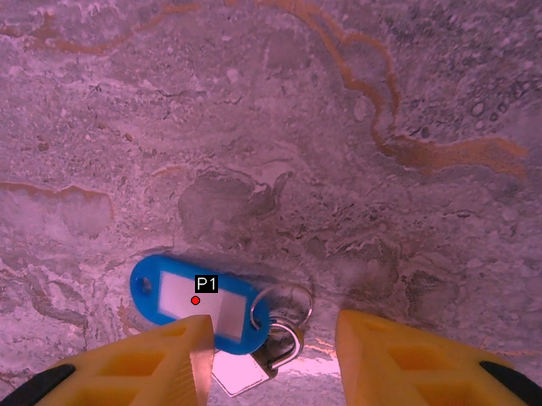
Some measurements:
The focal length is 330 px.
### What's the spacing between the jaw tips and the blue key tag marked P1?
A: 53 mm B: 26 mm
B

